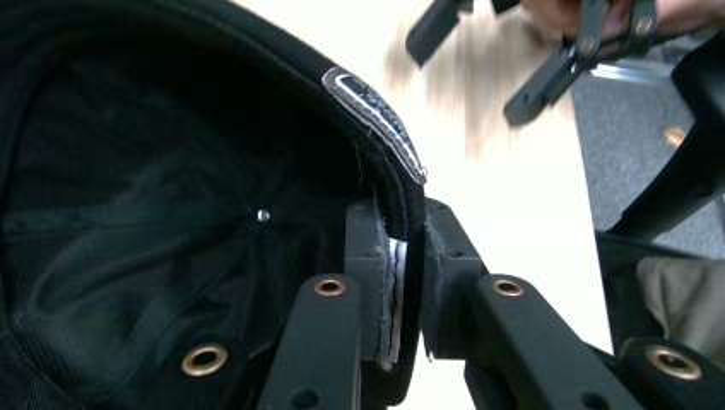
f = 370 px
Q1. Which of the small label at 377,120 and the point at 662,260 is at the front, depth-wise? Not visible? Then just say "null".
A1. Of the small label at 377,120 and the point at 662,260, nearest the camera position is the small label at 377,120.

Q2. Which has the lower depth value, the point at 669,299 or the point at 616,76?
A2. When the point at 669,299 and the point at 616,76 are compared by distance to the camera, the closer is the point at 669,299.

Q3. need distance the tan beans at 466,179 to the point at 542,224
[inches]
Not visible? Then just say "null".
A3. null

